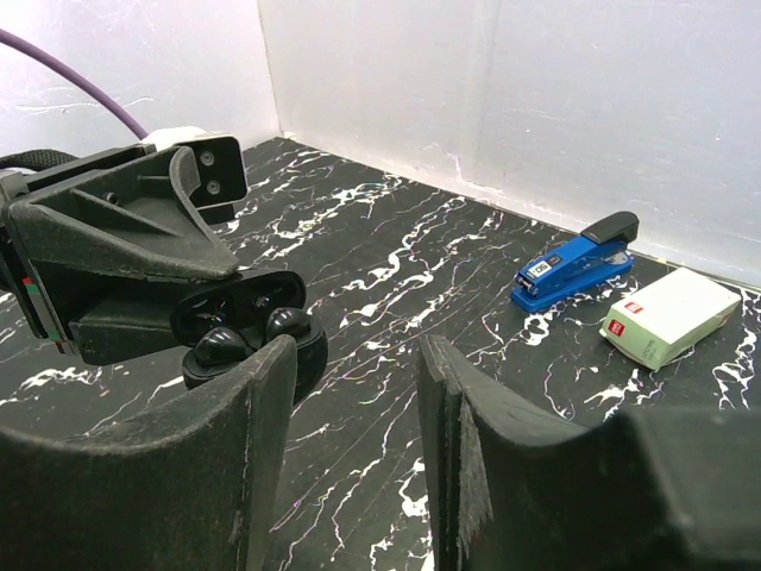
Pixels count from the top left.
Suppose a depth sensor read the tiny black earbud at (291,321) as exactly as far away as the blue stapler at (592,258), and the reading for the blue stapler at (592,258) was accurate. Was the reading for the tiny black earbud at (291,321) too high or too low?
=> too high
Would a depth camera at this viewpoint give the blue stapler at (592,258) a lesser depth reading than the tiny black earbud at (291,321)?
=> no
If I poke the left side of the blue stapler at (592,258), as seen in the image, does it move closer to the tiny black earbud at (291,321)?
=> no
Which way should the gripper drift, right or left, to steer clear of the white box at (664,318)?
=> left
